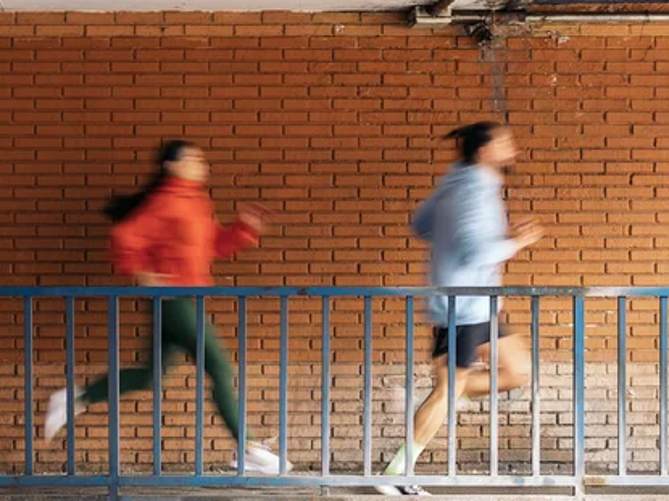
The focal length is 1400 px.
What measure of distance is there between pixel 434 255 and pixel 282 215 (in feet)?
8.49

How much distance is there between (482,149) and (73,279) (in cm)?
352

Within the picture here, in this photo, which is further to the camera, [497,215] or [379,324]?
[379,324]

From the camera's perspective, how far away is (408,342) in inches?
236

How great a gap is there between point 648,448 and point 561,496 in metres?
2.92

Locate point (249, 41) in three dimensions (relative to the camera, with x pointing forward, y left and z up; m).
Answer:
(8.85, 0.54, 1.33)

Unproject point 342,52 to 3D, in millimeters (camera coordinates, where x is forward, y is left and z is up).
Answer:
(8861, -51, 1256)

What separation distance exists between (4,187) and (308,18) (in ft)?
7.22

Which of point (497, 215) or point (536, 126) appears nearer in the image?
point (497, 215)

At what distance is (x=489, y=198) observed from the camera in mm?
6255

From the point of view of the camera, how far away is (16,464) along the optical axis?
8.89m

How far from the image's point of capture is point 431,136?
8856 millimetres

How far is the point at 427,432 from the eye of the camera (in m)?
6.34

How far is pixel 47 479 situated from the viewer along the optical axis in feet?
19.7

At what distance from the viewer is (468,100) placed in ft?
29.1

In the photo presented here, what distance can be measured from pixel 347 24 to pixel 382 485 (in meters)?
3.71

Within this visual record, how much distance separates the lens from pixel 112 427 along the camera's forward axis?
19.9 feet

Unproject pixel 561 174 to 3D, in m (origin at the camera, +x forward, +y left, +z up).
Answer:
(8.90, -1.45, 0.48)

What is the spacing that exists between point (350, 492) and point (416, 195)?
2783 mm

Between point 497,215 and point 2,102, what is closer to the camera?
point 497,215

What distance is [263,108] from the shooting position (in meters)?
8.84
